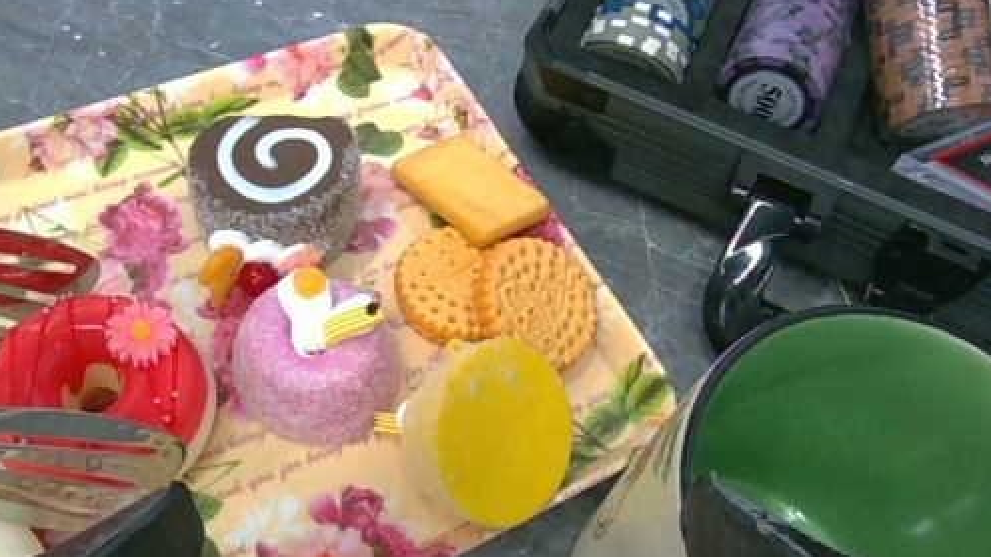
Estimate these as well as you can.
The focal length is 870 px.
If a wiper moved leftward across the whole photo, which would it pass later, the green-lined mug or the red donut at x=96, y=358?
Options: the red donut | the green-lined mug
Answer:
the red donut
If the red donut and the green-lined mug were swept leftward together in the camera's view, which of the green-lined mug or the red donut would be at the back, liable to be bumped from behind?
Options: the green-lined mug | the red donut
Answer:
the green-lined mug
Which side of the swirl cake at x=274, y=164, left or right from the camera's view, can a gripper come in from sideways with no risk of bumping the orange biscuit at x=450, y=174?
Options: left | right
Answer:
left
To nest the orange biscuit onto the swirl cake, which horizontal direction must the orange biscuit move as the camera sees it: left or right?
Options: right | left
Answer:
left
